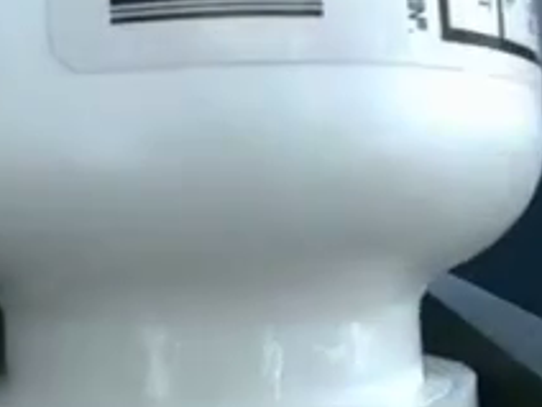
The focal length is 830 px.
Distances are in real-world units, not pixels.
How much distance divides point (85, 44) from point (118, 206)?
0.013 metres

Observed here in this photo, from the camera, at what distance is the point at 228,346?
6.7 cm

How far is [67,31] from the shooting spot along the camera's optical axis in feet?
0.207

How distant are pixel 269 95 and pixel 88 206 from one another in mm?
16

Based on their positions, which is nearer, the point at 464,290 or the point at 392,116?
the point at 392,116

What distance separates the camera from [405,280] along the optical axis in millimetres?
74

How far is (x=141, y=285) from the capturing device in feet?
0.216

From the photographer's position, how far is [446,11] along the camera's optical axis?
2.80 inches

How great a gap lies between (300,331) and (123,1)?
0.098 ft

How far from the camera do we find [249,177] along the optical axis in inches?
2.50

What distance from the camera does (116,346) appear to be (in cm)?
6.7

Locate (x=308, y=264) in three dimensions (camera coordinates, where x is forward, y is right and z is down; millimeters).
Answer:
(68, 3, 5)

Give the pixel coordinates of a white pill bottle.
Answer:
(205,42)

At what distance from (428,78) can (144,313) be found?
0.030 meters

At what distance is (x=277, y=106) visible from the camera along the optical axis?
64mm

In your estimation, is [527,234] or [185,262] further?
[527,234]

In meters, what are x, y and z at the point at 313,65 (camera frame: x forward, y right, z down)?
(0.065, 0.003, -0.011)
